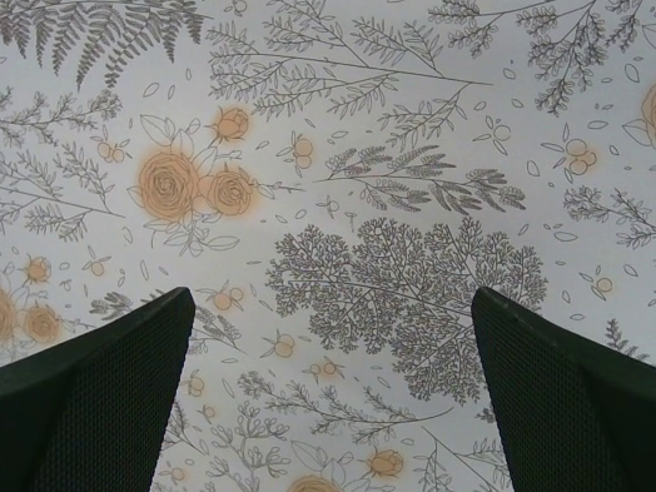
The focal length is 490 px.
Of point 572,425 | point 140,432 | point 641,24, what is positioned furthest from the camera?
point 641,24

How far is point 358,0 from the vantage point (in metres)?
0.253

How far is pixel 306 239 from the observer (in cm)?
28.4

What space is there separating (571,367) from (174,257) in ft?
0.854

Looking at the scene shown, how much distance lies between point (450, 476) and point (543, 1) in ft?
0.860

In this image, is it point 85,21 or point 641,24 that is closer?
point 641,24

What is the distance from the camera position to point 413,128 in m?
0.259

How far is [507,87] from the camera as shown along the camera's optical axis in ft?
0.800

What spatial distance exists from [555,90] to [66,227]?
0.991 ft

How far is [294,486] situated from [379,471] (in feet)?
0.188

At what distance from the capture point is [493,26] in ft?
0.789

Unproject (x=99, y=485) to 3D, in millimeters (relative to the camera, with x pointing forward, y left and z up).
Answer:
(93, 43, -45)

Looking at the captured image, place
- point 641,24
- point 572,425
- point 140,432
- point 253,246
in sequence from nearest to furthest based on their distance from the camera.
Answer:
point 572,425
point 140,432
point 641,24
point 253,246

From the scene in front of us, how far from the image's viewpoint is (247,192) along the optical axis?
0.943 ft

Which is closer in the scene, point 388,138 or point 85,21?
point 388,138

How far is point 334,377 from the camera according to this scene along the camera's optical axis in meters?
0.295

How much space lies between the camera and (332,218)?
278mm

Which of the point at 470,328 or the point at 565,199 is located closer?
the point at 565,199

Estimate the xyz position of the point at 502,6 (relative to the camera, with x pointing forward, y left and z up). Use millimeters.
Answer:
(238, -87, 118)

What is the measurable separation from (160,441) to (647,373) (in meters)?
0.108

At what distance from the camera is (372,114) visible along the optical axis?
0.262 meters

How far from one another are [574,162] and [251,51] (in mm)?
182

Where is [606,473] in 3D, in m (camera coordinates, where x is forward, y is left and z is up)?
(0.075, -0.043, -0.035)
